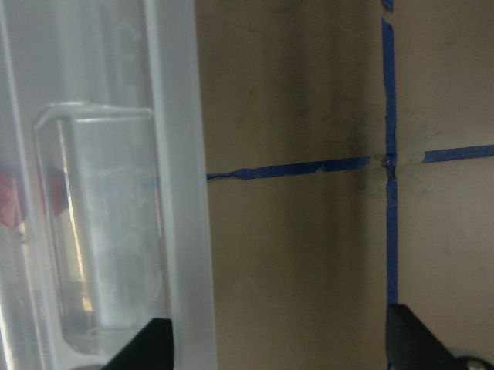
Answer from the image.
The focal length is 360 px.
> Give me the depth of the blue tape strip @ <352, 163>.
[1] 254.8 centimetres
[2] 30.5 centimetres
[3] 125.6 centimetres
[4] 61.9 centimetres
2
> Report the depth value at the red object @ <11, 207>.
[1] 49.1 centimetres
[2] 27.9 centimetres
2
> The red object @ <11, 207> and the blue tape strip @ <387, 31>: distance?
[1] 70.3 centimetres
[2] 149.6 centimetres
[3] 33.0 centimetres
3
